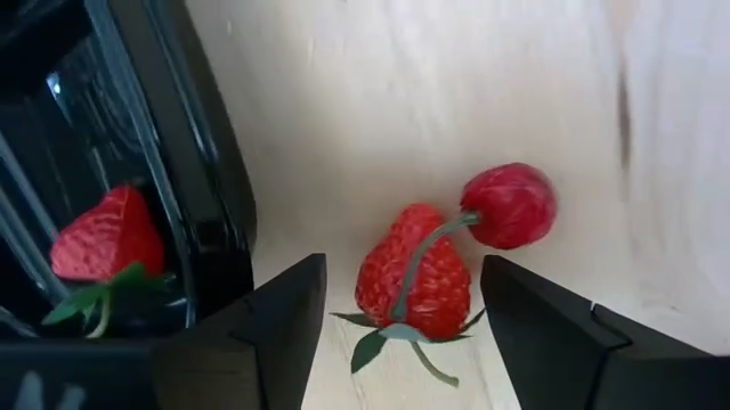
### In top-left-origin pixel coordinates, is the y of the strawberry @ (414, 273) minus the y of the small red cherry @ (510, 205) positive or negative?
positive

### If the robot shifts sideways to the camera's left, does it go toward or away from the small red cherry @ (510, 205)?
away from

